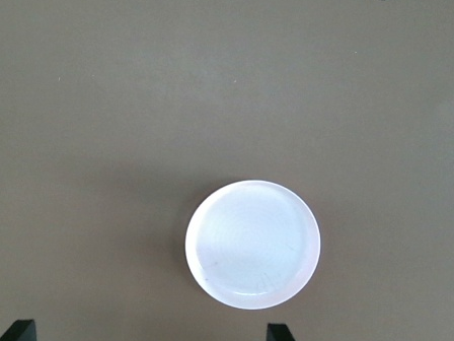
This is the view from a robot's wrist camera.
breadth of the white plate (mm)	185
